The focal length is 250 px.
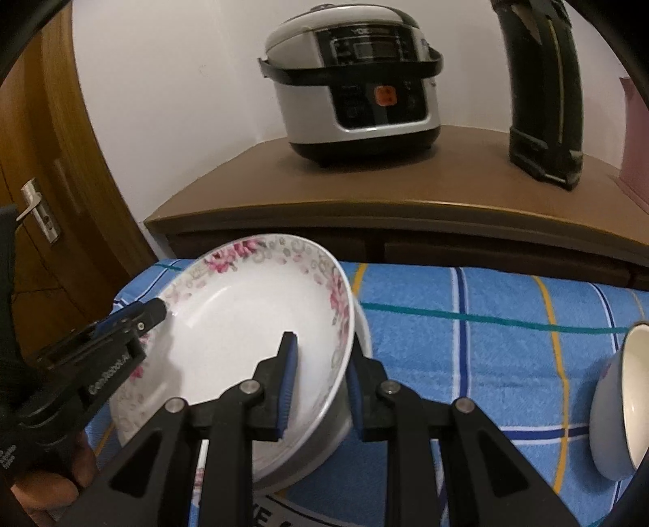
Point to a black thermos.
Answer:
(544, 93)

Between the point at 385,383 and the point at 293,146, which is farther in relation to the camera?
the point at 293,146

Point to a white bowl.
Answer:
(620, 405)

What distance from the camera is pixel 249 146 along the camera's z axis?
22.28 inches

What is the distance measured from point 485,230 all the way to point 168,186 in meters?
0.483

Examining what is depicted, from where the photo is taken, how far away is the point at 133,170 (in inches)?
11.90

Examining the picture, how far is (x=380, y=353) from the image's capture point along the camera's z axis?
0.145m

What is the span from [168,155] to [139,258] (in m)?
0.197

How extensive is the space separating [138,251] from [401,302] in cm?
39.9

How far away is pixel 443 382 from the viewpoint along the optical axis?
120 millimetres

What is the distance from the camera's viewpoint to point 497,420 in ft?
0.303

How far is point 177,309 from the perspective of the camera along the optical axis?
17.9 cm

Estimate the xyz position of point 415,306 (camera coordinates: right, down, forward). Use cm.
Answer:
(6.9, 2.0, 16.4)

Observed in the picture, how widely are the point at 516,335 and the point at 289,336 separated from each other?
146 millimetres

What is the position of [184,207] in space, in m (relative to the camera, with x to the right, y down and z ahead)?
(-0.195, -0.104, 0.320)

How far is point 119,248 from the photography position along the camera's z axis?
304mm

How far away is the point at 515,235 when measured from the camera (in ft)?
0.521

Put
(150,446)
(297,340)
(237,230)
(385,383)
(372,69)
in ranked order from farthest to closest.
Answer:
(237,230) → (372,69) → (297,340) → (385,383) → (150,446)

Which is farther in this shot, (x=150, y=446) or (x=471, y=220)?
(x=471, y=220)

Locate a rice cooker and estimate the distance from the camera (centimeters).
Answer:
(357, 81), 18.2 centimeters
